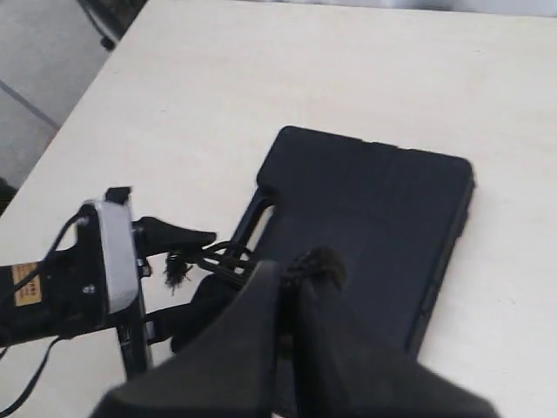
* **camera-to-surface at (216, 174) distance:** 0.58 metres
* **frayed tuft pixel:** (177, 269)
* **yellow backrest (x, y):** no yellow backrest in view
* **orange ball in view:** no
